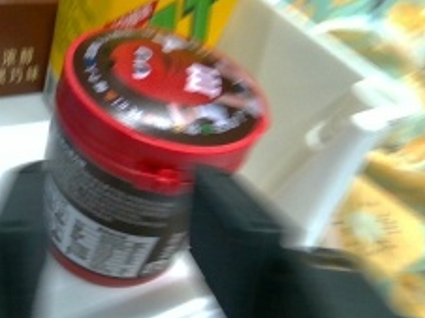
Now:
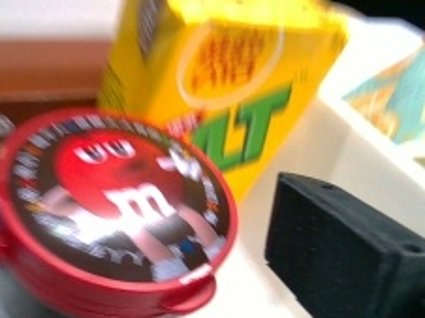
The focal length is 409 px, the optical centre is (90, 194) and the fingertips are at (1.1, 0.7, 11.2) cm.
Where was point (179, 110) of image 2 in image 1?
[138, 2]
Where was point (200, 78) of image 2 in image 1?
out of view
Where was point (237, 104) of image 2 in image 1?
out of view
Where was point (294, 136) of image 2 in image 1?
[231, 20]
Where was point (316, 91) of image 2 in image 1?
out of view
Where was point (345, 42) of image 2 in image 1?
out of view
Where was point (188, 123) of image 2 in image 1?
[145, 14]
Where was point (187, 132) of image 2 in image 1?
[144, 22]
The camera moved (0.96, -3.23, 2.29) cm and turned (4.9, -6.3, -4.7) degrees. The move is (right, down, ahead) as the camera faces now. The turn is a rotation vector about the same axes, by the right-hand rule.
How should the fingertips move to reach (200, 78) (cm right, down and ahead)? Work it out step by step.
Same point in image 1: out of view, so can't triangulate
Estimated depth ≈ 12.5 cm
Right of the camera = (x - centre x) × depth / focal length = (200 - 90) × 12.5 / 409 = 3.4 cm
Down from the camera = (y - centre y) × depth / focal length = (78 - 194) × 12.5 / 409 = -3.5 cm
From the fingertips = (right, down, depth) - fingertips = (3.4, -3.5, 12.5) - (1.1, 0.7, 11.2) = (2.3, -4.2, 1.3) cm
Would the fingertips close on that exact spot? no
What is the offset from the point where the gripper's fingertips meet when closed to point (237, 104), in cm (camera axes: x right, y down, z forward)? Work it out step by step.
Same point in image 1: out of view, so can't triangulate
Estimated depth ≈ 13.7 cm
Right of the camera = (x - centre x) × depth / focal length = (237 - 90) × 13.7 / 409 = 4.9 cm
Down from the camera = (y - centre y) × depth / focal length = (104 - 194) × 13.7 / 409 = -3.0 cm
From the fingertips = (right, down, depth) - fingertips = (4.9, -3.0, 13.7) - (1.1, 0.7, 11.2) = (3.8, -3.7, 2.5) cm
Would the fingertips close on that exact spot? no
